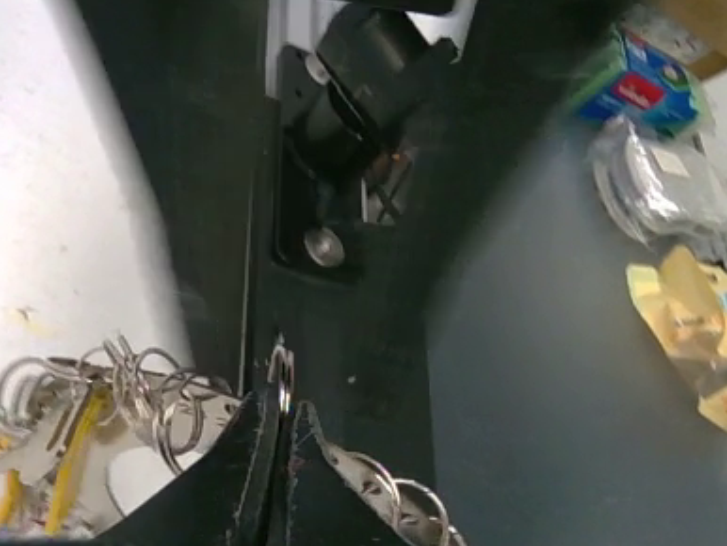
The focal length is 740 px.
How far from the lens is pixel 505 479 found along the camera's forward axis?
0.517m

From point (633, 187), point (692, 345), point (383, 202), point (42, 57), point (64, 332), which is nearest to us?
point (64, 332)

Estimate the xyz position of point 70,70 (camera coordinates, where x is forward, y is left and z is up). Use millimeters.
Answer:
(466, 186, 129)

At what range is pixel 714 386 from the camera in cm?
63.7

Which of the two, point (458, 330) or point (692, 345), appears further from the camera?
point (692, 345)

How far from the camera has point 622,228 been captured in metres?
0.728

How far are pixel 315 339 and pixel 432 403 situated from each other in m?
0.098

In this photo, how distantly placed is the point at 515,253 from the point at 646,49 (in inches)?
11.62

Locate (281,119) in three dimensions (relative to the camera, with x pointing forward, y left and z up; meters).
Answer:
(0.545, 0.060, 0.111)

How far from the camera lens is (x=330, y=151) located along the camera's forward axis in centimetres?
51.4

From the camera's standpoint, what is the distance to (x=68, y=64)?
46.8cm

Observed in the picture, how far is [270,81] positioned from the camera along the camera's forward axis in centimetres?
56.5

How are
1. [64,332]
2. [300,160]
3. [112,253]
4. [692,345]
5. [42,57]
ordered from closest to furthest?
1. [64,332]
2. [112,253]
3. [42,57]
4. [300,160]
5. [692,345]

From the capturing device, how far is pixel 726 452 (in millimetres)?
678

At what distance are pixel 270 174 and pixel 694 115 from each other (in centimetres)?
48.6

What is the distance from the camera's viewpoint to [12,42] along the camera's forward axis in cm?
45.1

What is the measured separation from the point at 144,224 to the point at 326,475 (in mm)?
374

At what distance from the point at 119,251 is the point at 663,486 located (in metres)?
0.467

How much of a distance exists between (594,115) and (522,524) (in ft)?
1.487

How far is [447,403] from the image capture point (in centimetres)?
51.9

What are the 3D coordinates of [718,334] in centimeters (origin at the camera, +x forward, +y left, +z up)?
(65.7, -30.5, -5.4)

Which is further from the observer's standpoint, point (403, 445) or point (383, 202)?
point (383, 202)

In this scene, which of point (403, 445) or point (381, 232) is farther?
point (381, 232)
